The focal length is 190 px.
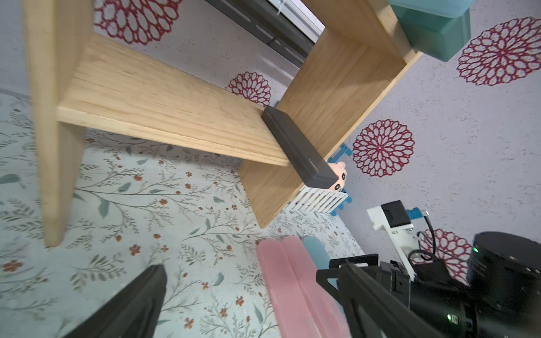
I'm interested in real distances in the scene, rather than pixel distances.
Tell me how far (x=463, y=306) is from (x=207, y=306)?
12.86 inches

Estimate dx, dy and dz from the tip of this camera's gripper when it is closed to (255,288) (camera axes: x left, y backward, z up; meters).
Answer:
(0.004, -0.271, -0.170)

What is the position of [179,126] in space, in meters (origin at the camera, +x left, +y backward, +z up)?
(0.096, -0.234, 0.047)

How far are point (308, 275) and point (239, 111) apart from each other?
0.39m

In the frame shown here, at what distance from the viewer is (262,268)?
40.4 cm

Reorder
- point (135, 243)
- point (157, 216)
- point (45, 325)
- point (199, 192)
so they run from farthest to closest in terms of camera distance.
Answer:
point (199, 192) > point (157, 216) > point (135, 243) > point (45, 325)

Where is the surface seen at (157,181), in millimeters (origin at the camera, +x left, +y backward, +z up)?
(217, -411, -29)

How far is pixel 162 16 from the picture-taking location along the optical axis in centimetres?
42.6

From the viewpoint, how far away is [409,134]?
0.65m

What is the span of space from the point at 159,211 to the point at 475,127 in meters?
0.85

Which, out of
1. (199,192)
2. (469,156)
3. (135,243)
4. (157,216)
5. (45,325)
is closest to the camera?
(45,325)

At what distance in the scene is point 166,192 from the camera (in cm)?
40.6

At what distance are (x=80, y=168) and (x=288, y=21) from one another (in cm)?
53.5

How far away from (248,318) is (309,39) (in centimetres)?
60.9

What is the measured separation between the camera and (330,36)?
1.228 ft

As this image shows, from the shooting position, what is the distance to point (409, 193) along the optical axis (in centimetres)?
63.8

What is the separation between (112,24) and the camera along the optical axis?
408 mm

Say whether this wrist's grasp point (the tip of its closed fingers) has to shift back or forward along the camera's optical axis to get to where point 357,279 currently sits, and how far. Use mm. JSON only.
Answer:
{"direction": "back", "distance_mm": 22}

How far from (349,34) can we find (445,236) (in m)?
0.62

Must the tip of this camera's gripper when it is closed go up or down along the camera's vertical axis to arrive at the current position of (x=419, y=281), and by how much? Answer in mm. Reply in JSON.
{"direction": "down", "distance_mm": 76}

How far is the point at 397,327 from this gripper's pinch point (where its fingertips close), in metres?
0.06

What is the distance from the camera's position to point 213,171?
20.79 inches

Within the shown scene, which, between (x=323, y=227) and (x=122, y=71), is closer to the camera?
(x=122, y=71)

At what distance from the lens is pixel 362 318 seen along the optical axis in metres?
0.08

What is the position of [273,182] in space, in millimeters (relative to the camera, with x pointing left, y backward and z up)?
(-39, -470, -34)

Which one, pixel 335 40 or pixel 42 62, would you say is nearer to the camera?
pixel 42 62
